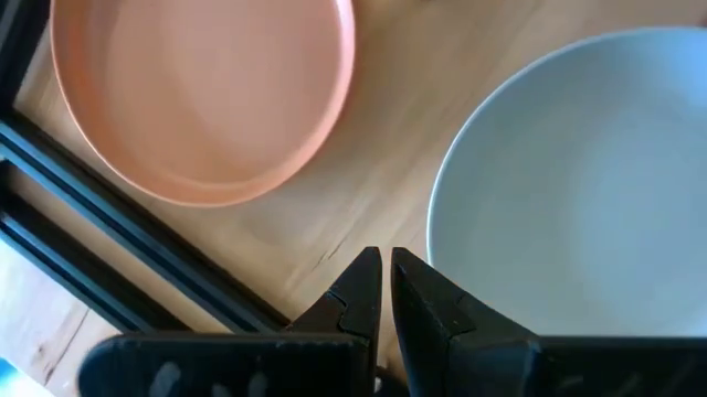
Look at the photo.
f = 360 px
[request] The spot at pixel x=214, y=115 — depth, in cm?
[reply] Roughly 22.6 centimetres.
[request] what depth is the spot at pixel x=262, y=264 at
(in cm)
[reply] The depth is 23.7 centimetres.
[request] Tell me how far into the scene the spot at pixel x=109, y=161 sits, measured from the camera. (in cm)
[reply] 22.3 centimetres.
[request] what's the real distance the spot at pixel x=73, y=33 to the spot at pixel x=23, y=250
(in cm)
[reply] About 15.2 centimetres, straight-line.
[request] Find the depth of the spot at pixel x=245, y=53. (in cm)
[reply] It's roughly 21.7 centimetres from the lens.
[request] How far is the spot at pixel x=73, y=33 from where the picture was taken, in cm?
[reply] The spot at pixel x=73, y=33 sits about 22.5 centimetres away.
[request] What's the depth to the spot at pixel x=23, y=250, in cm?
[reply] I'd estimate 24.7 centimetres.
